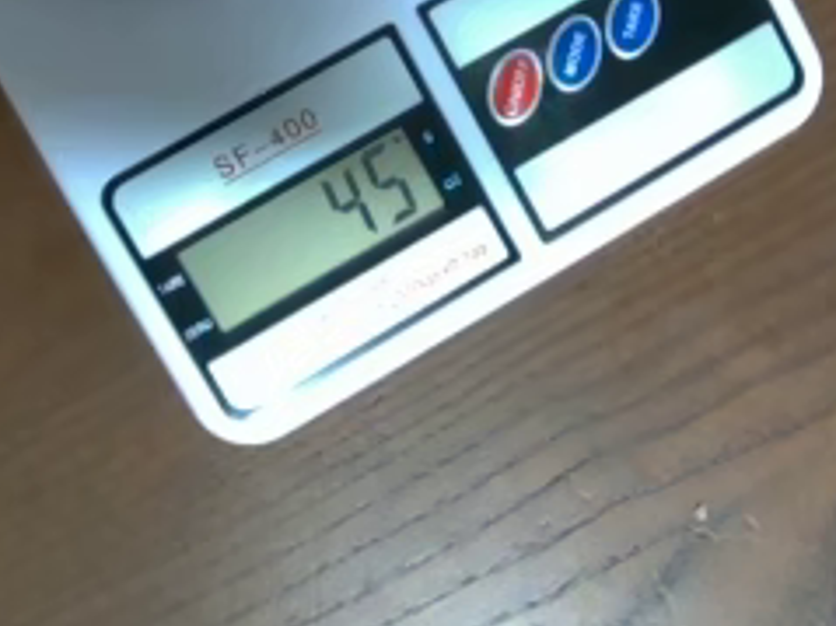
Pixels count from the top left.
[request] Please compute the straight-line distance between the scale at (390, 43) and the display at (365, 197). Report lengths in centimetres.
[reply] 3.1 centimeters
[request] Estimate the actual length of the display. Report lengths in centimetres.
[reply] 5.0 centimeters
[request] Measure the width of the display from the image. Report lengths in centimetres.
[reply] 1.8 centimeters
